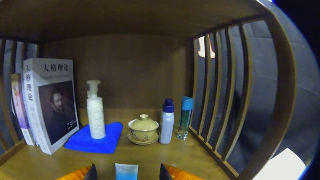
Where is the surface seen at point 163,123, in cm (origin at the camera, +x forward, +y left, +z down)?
(33.1, -1.0, 9.7)

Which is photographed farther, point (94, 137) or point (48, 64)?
point (94, 137)

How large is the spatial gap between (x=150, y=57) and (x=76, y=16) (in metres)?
0.27

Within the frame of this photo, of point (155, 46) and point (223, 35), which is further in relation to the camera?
point (223, 35)

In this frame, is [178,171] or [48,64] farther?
[48,64]

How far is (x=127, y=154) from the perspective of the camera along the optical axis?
27.4 centimetres

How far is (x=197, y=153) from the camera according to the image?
301mm

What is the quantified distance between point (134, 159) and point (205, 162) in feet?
0.56

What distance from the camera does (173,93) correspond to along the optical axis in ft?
1.50

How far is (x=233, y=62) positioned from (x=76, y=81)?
1.455 feet

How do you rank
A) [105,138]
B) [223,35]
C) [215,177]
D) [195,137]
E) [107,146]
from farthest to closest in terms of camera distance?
[223,35]
[195,137]
[105,138]
[107,146]
[215,177]

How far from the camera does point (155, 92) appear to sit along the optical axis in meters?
0.44

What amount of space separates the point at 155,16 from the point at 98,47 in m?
0.22

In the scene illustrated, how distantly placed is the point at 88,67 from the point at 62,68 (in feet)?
0.32

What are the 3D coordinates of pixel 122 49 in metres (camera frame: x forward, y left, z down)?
(0.395, 0.110, -0.150)

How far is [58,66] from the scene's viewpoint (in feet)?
0.85

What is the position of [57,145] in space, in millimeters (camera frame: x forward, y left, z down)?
(236, 255, 156)

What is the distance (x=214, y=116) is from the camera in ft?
1.05

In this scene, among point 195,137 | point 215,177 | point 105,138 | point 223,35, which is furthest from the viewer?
point 223,35

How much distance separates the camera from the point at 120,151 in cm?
28.1

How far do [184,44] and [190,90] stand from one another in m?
0.19

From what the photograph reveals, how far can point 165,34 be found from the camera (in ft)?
1.34

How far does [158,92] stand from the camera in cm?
44.4
